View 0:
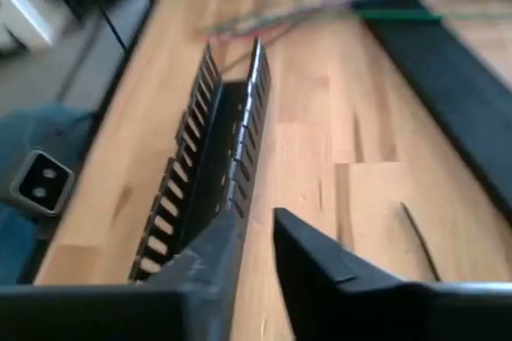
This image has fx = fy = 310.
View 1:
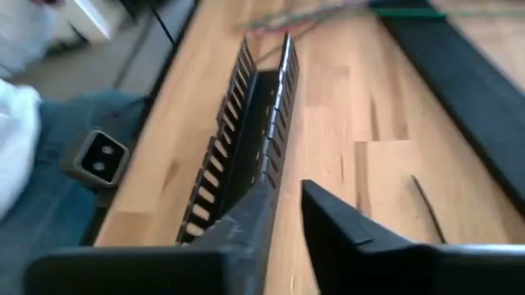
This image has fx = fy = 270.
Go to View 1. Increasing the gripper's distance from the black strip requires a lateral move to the left.
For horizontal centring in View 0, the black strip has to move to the left.
